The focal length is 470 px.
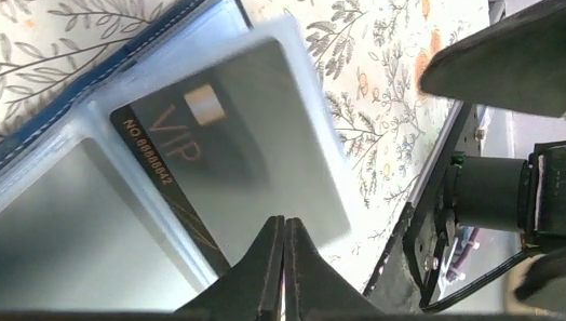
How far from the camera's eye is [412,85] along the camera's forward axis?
1.149 ft

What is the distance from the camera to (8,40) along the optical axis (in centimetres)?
11.9

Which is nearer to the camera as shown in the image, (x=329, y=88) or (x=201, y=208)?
(x=201, y=208)

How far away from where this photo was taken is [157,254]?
0.493ft

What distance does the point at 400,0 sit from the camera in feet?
1.061

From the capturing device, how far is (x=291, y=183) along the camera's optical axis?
150mm

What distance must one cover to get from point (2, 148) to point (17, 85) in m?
0.017

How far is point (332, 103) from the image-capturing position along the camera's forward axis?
0.254m

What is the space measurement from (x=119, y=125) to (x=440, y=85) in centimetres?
9.4

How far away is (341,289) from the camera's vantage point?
0.087m

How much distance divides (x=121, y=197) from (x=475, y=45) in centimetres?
10.9

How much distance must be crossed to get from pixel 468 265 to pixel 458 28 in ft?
0.780

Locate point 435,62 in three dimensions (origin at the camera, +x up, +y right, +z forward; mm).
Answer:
(28, 43, 130)

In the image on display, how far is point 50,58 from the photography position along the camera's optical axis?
12.8cm

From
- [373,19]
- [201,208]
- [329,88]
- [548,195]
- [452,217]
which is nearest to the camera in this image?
[201,208]

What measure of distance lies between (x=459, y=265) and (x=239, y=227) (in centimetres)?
35.7

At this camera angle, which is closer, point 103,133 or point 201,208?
point 103,133

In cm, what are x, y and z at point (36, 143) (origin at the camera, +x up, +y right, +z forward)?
(0.4, -6.3, 12.0)

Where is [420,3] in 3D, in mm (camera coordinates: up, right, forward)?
(120, 106, 355)

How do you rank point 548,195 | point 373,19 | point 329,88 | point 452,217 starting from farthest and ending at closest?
point 452,217
point 548,195
point 373,19
point 329,88

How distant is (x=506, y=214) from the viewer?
370mm

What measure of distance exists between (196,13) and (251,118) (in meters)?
0.049

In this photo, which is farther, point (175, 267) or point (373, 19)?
point (373, 19)
